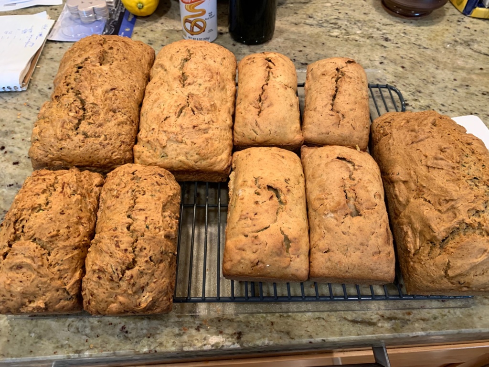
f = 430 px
Depth to the black wire cooling rack at (212, 238), please. A rough figure will do.
About 49 centimetres.
